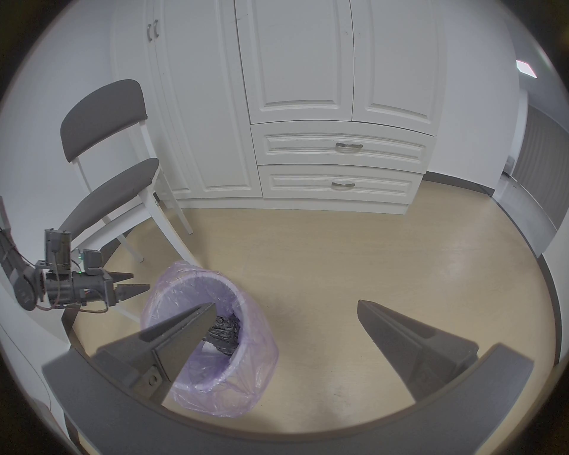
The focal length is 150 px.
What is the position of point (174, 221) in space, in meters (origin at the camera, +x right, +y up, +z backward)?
(-0.711, 0.042, -0.869)

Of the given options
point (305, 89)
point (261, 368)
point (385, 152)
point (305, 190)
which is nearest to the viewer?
point (261, 368)

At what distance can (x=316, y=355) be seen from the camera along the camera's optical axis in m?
0.345

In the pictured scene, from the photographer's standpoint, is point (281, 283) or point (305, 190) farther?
point (305, 190)

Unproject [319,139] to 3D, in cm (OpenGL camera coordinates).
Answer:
(13.9, 34.8, -54.5)

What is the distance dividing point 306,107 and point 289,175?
0.993 feet

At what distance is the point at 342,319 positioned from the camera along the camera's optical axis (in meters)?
0.411

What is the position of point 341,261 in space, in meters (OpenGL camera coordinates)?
(0.225, -0.131, -0.566)

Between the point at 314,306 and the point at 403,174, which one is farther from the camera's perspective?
the point at 403,174

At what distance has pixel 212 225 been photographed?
80.4cm

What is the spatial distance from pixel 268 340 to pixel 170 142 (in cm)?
93.0

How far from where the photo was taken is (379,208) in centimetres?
72.8

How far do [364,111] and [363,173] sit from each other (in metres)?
0.261

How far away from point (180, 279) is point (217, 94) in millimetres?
670

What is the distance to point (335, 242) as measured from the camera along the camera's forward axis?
0.642 m

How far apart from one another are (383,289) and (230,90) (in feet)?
3.046

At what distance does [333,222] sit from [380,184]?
0.947ft

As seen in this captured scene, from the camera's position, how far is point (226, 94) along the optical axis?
0.462m

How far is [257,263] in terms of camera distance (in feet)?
1.962

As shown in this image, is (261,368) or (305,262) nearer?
(261,368)

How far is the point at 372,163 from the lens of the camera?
567 mm

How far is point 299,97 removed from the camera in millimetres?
454

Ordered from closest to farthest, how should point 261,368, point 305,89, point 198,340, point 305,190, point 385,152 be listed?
point 198,340 → point 261,368 → point 305,89 → point 385,152 → point 305,190
